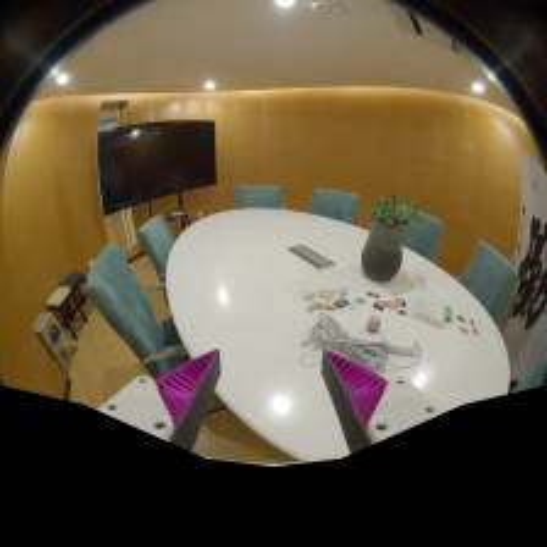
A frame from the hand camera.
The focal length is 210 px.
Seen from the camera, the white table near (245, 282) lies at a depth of 93.2 cm.
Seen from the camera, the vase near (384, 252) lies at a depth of 83.0 cm.
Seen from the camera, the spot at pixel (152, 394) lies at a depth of 8.0 cm.
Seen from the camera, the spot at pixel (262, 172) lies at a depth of 342.2 cm.
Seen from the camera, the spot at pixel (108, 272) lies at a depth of 68.3 cm.
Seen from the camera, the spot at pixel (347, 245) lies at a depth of 129.5 cm.
